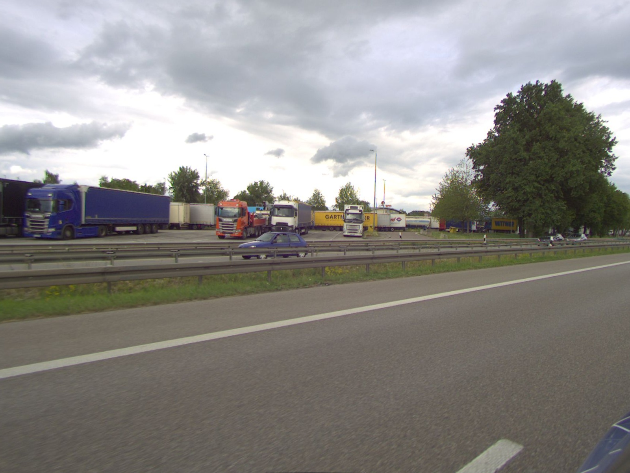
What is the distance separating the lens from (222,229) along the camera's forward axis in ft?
116

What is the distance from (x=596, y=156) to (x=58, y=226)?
214 ft

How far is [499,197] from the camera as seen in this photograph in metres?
60.7

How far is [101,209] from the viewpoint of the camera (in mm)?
31643

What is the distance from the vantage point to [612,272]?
14.8 meters

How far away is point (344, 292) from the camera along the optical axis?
31.2ft

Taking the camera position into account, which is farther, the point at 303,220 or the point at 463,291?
the point at 303,220

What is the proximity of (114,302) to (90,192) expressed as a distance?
27.0 meters

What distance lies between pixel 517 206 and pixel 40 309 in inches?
2560

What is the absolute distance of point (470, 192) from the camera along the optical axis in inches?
2446

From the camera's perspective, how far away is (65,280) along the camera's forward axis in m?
7.24

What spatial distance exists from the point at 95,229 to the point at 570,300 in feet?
106

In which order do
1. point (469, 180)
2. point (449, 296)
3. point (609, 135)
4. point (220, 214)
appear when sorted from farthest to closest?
point (469, 180), point (609, 135), point (220, 214), point (449, 296)

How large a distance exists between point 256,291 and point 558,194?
6634 cm

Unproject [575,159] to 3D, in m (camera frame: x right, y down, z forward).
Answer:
(35.40, -10.05, 53.45)

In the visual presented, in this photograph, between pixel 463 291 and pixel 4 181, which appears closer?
pixel 463 291

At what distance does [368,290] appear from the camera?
990 cm

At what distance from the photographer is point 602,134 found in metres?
52.5

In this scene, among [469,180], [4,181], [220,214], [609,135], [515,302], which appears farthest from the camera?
[469,180]

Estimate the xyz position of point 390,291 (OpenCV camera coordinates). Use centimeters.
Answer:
(189, 131, 980)

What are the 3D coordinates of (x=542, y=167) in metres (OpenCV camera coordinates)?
(32.26, -9.38, 55.69)

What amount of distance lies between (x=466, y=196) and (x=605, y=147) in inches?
779
